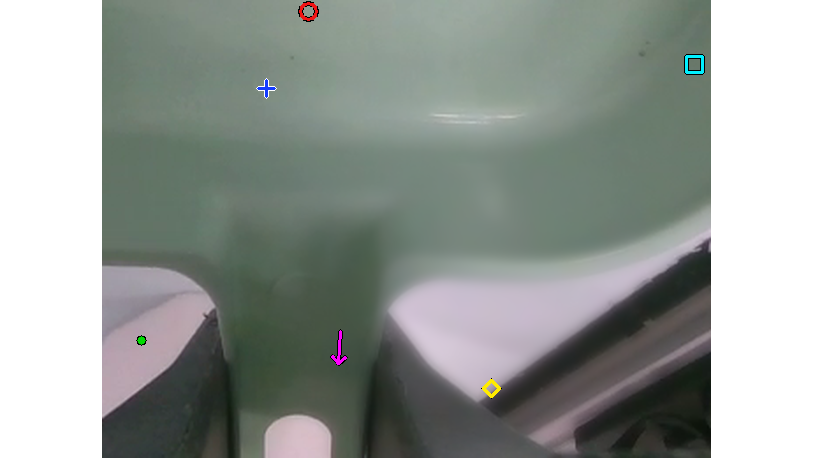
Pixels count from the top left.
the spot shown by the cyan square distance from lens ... 11.9 centimeters.
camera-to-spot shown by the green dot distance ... 28.9 centimeters.
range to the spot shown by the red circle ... 11.7 centimeters.
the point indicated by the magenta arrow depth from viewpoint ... 11.1 centimeters.
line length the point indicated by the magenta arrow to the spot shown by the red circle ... 6.0 centimeters.
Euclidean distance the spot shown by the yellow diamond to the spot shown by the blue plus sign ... 25.0 centimeters.
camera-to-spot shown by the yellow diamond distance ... 33.9 centimeters.
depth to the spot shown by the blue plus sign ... 12.1 centimeters.
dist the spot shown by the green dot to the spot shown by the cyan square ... 24.7 centimeters.
